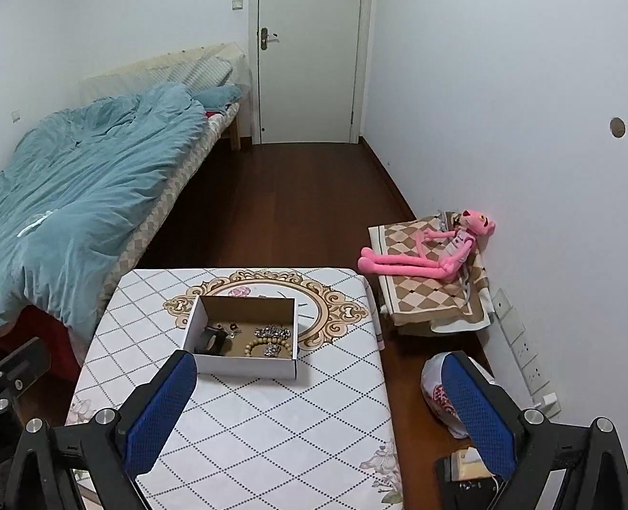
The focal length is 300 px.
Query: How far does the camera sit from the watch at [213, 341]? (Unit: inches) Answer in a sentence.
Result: In this image, the depth of the watch at [213, 341] is roughly 18.2 in.
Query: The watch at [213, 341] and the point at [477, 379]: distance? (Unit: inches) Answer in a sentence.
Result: The estimated distance from the point at [477, 379] to the watch at [213, 341] is 17.9 in.
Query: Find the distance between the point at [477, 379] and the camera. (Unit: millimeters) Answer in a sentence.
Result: Along the camera's viewing axis, the point at [477, 379] is 82 mm out.
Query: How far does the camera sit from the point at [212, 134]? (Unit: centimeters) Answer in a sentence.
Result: From where the picture was taken, the point at [212, 134] is about 144.3 cm away.
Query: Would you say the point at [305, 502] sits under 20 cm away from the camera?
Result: No.
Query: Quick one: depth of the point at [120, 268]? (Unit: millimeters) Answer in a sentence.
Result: Seen from the camera, the point at [120, 268] lies at a depth of 650 mm.
